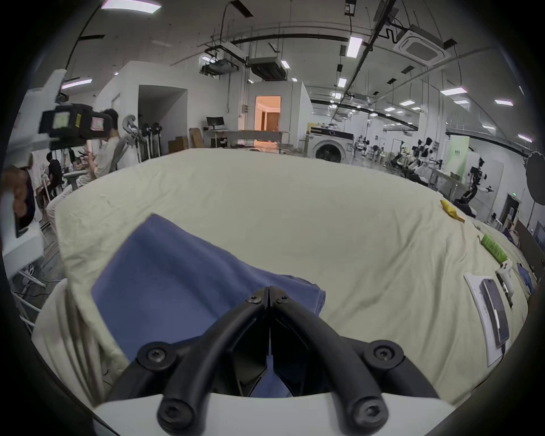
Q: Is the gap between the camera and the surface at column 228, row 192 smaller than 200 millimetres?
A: Nope.
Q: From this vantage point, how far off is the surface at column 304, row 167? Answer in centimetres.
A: 70.3 centimetres from the camera.
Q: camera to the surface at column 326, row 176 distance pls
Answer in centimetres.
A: Roughly 59.1 centimetres from the viewpoint.
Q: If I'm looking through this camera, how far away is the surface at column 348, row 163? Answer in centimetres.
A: Approximately 191.6 centimetres.
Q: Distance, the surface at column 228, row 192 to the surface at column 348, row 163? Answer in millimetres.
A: Best guess: 2009 millimetres.
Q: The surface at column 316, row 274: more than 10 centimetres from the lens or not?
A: Yep.
